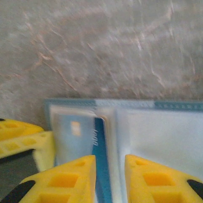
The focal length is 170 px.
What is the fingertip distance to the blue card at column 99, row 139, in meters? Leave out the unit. 0.027
